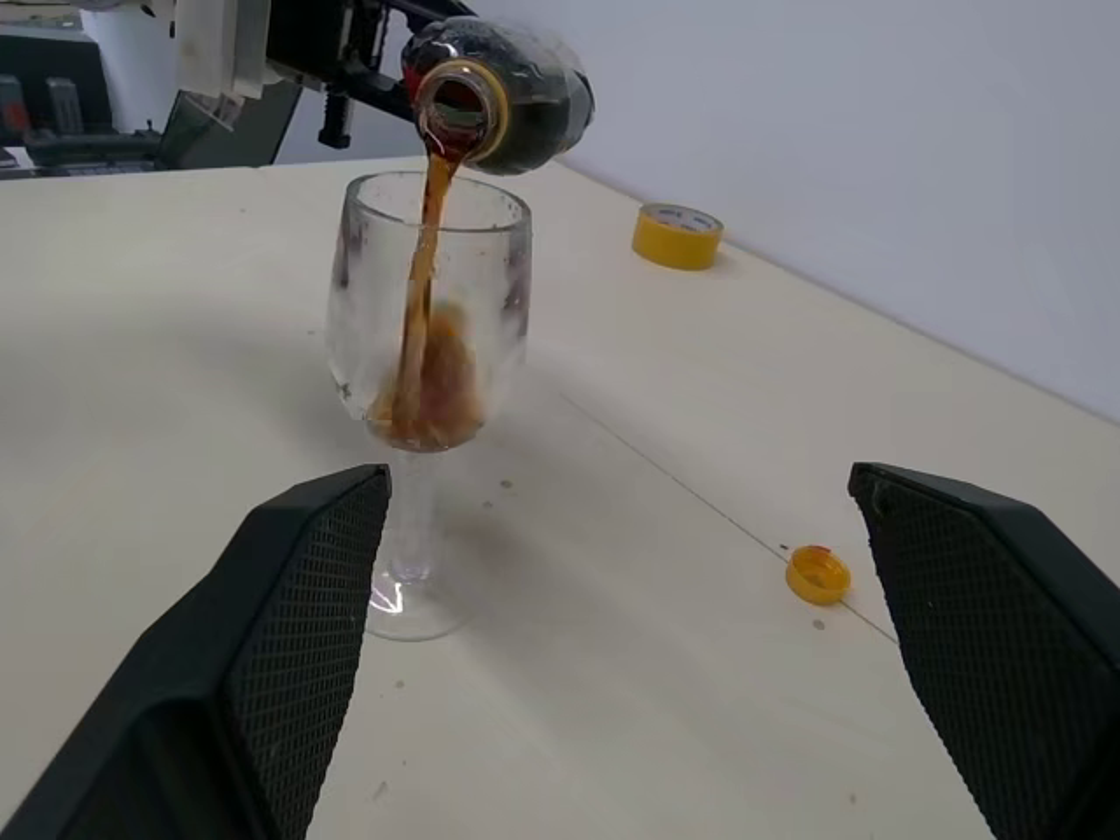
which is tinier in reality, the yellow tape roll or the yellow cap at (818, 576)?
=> the yellow cap
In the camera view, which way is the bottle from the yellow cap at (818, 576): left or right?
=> left
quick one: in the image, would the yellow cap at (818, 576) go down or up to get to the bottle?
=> up
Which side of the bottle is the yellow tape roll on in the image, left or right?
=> right
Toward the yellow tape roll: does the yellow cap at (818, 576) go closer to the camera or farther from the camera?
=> farther
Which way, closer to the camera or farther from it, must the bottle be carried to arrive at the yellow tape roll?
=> farther
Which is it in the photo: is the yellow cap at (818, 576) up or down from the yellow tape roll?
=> down
